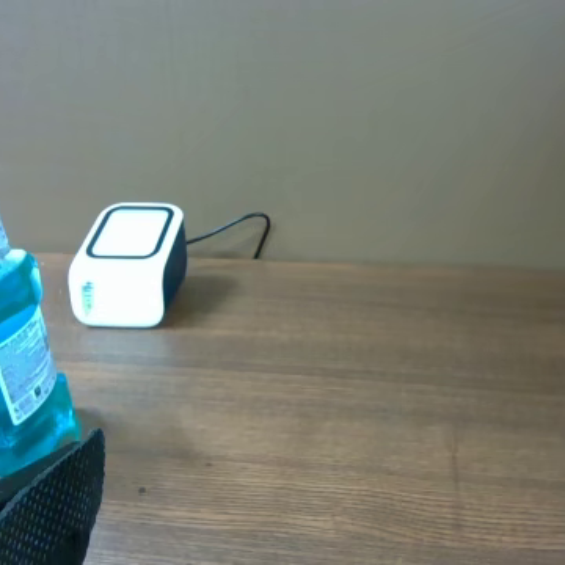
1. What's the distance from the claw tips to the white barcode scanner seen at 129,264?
43.3 cm
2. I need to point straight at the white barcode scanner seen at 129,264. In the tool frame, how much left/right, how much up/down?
20.5 cm left, 11.1 cm down
